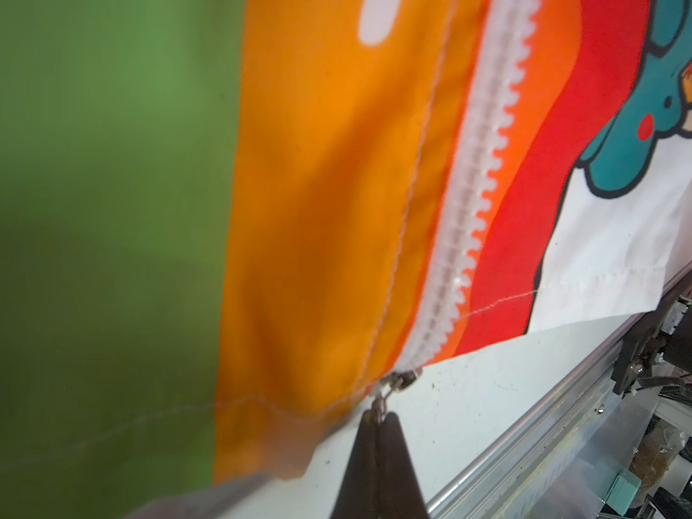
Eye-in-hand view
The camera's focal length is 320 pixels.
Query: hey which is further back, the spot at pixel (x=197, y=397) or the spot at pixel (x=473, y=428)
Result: spot at pixel (x=473, y=428)
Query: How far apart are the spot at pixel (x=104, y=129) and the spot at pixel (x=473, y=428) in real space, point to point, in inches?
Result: 7
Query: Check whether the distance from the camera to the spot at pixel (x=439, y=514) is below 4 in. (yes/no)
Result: No
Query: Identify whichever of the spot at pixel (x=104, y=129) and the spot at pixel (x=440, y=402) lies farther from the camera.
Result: spot at pixel (x=440, y=402)
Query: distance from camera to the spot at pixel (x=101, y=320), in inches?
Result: 2
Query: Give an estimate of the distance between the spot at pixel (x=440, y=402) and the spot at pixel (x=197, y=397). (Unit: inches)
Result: 4
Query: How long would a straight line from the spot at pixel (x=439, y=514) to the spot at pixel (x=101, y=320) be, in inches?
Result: 7
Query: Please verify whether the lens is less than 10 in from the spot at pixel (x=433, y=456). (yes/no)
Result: Yes
